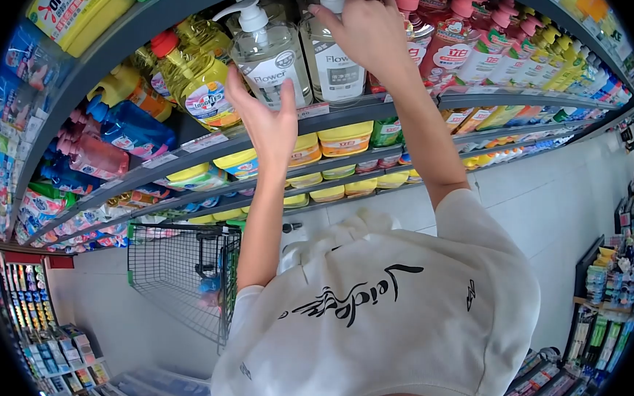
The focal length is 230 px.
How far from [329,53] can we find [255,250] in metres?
0.317

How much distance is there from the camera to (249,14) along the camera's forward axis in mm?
192

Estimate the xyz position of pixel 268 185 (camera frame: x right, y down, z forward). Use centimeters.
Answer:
(-6.6, -1.7, 30.2)

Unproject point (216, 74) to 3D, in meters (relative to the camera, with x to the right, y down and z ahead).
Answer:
(-0.150, -0.182, 0.271)

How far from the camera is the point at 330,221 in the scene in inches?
57.44

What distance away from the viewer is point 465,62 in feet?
0.938

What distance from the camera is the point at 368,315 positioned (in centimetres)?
22.4

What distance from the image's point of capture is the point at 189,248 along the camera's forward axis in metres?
1.248

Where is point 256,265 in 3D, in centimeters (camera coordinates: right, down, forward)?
(-10.1, 11.2, 35.1)

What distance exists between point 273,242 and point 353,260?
0.148m

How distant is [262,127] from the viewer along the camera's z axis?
263 mm

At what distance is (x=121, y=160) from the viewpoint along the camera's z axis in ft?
1.426

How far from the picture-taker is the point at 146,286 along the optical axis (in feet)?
3.060

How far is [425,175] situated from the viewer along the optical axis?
337mm

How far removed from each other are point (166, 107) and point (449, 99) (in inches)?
25.81

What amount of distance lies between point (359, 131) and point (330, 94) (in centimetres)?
22.3
